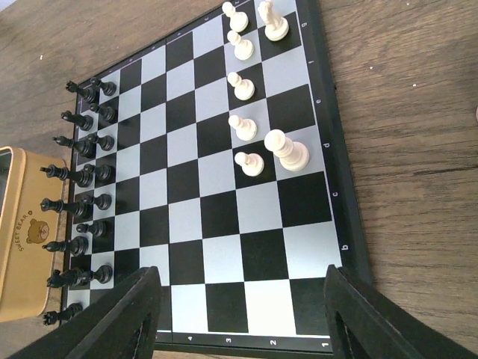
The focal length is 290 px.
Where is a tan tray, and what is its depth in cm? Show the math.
Location: (27, 227)
Endpoints: (32, 153), (32, 315)
Apparent span = 315 - 153 = 162 px
Physical span: about 17.4 cm
Distance = focal length * physical span / apparent span = 290 * 17.4 / 162 = 31.1 cm
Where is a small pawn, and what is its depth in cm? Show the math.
Location: (251, 162)
Endpoints: (242, 169), (257, 154)
Apparent span = sqrt((257 - 242)^2 + (169 - 154)^2) = 21 px
Physical span: about 1.4 cm
Distance = focal length * physical span / apparent span = 290 * 1.4 / 21 = 19.3 cm
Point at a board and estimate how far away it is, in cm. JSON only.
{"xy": [243, 247], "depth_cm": 19.9}
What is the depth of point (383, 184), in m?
0.180
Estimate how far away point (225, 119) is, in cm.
22.9
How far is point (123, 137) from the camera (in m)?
0.284
